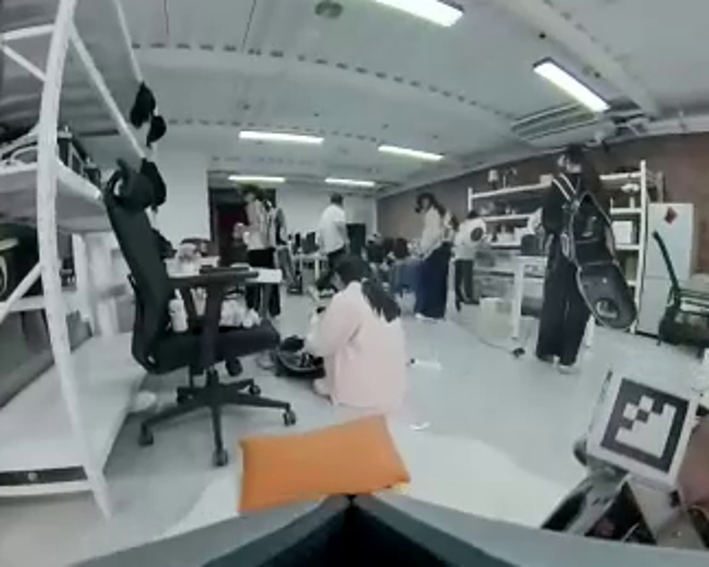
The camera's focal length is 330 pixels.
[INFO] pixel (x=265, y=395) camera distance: 172 centimetres
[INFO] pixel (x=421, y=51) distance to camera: 324 centimetres
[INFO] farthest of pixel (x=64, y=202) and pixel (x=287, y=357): Pixel (x=287, y=357)
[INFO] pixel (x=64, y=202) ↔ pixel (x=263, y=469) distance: 119 centimetres
